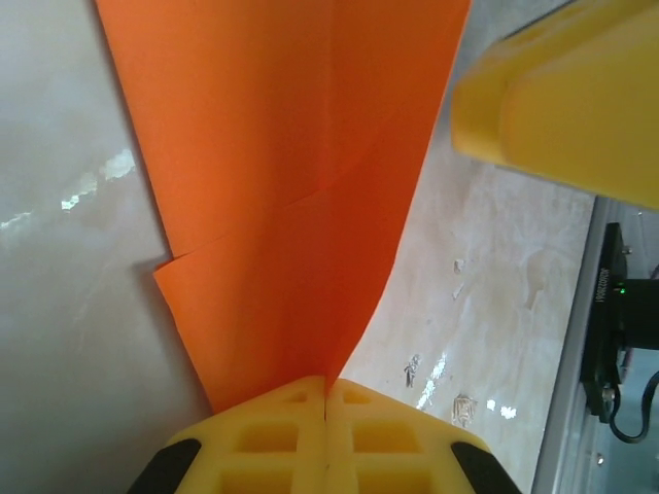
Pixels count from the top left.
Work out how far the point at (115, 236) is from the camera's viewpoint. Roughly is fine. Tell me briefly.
Close to 0.07 m.
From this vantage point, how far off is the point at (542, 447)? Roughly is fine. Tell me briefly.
Close to 0.25 m.
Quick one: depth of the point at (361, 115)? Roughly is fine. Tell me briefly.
I'd estimate 0.11 m.
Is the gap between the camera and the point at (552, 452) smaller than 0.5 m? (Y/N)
Y
